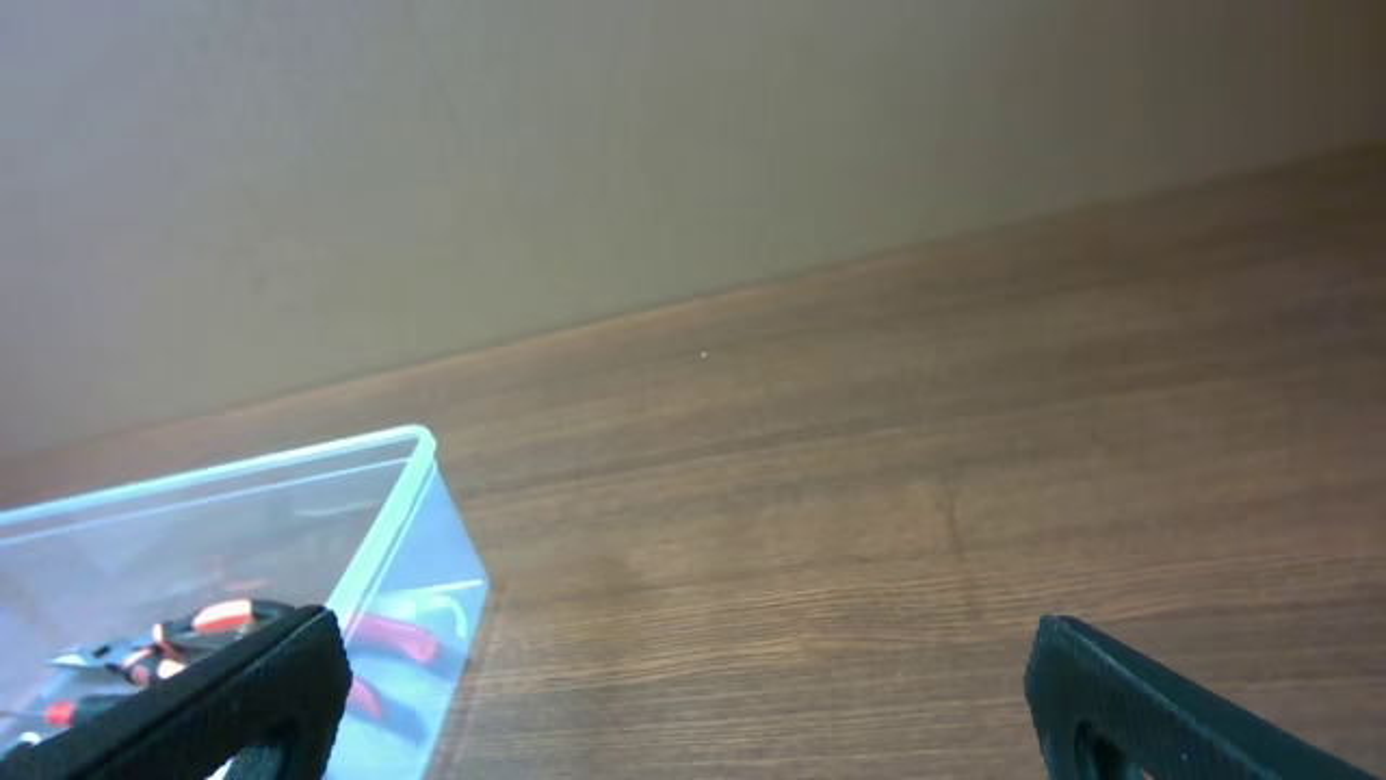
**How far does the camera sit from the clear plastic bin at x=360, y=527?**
37.1 centimetres

